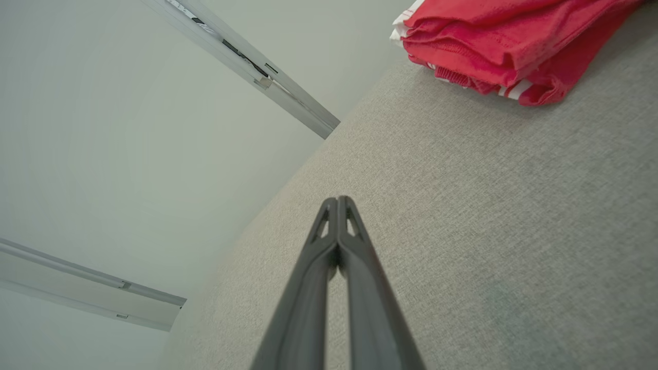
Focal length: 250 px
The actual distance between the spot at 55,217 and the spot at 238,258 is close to 810mm.
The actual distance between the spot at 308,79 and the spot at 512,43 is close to 583mm.
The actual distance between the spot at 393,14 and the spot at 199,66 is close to 492mm.
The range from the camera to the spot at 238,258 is 450mm.
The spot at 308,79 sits 675mm from the camera.
